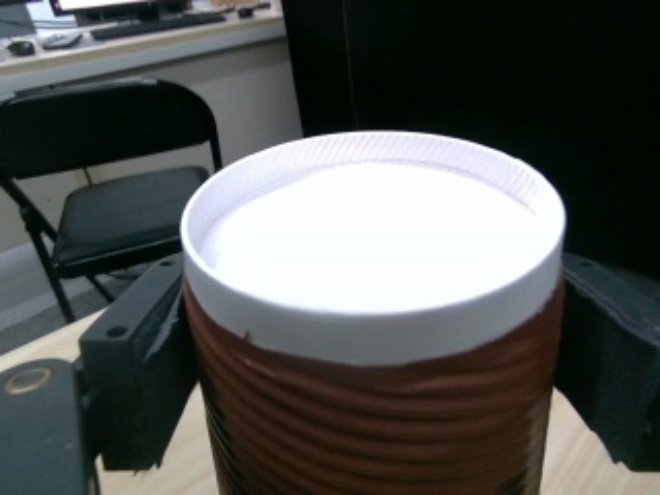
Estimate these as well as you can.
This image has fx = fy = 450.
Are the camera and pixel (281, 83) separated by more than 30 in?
yes
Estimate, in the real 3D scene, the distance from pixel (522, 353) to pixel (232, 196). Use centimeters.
about 6.0 cm
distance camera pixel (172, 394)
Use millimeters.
about 77 mm
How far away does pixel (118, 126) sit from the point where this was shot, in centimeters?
about 86.5 cm
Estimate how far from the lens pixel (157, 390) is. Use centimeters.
about 7.2 cm
